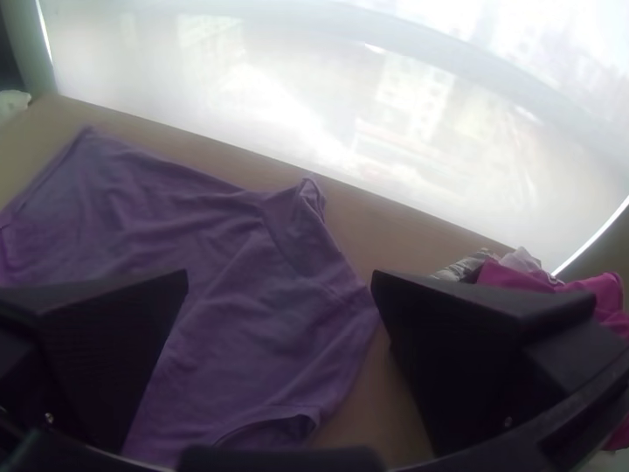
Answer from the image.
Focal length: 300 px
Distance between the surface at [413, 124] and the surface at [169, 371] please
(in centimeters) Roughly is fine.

Looks like 57 cm.

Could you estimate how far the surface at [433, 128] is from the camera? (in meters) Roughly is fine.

Close to 0.53 m.

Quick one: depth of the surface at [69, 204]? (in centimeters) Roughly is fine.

I'd estimate 34 cm.

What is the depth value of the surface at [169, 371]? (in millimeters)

I'd estimate 256 mm.

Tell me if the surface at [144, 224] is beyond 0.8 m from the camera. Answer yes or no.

no

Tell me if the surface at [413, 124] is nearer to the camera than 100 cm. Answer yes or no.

yes

